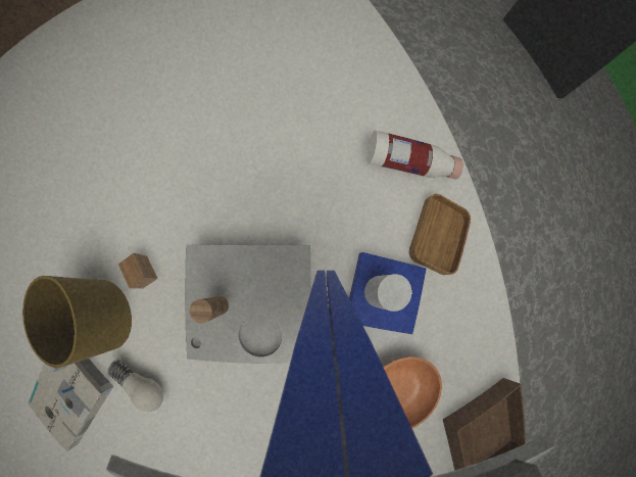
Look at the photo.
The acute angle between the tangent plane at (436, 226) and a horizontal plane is 0 degrees.
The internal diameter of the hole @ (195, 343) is 1.1cm.
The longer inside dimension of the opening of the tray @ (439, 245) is 8.5cm.
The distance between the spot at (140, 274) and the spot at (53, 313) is 13.3cm.
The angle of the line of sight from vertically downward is 11 degrees.
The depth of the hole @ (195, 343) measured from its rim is 0.7cm.
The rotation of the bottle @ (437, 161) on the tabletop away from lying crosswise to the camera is 8 degrees.
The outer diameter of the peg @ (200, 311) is 1.8cm.
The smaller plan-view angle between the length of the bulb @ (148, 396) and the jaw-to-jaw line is 32 degrees.
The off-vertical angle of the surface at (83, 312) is 0 degrees.
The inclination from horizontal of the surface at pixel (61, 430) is 0 degrees.
